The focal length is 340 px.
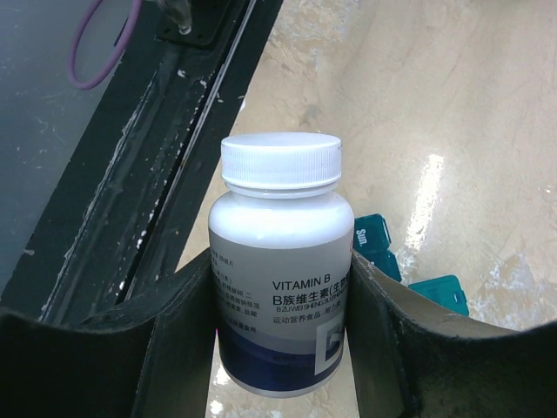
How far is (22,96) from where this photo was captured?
14.87 inches

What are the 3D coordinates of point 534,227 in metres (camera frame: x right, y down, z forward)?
(0.197, 0.011, 0.267)

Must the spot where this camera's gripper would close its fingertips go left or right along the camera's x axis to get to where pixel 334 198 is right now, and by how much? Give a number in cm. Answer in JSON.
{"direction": "right", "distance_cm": 1.7}

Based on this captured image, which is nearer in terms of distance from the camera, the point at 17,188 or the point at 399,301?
the point at 399,301

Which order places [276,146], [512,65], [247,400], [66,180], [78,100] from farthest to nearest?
[78,100] → [66,180] → [512,65] → [247,400] → [276,146]

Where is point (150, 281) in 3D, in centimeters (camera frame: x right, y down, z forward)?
(-12.3, 6.1, 31.0)

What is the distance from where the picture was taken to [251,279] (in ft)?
0.338

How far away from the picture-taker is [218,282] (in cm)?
11.4

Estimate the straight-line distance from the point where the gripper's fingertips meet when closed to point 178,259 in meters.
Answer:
0.188

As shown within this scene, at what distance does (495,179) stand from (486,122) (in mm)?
53

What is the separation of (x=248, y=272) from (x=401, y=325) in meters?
0.046

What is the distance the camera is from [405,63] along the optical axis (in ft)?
1.061

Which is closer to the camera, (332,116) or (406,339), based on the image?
(406,339)

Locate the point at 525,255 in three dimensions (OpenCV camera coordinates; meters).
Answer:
(0.186, 0.032, 0.262)

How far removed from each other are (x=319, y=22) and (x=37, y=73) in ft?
1.051

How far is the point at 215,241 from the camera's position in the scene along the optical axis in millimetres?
110

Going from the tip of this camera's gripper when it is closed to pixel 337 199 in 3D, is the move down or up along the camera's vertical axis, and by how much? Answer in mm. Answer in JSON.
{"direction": "up", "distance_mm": 23}

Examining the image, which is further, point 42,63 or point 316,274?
point 42,63

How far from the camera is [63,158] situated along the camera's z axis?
13.64 inches

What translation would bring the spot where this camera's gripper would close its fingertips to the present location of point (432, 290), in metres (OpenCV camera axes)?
(0.102, 0.034, 0.082)

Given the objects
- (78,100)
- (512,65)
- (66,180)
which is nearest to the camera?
(512,65)

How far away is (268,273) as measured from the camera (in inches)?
3.98

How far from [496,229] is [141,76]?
1.209ft

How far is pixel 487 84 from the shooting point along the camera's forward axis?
0.999 feet

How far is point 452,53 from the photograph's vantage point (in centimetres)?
31.8

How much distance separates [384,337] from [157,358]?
5.4 cm

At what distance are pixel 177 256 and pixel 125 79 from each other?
201mm
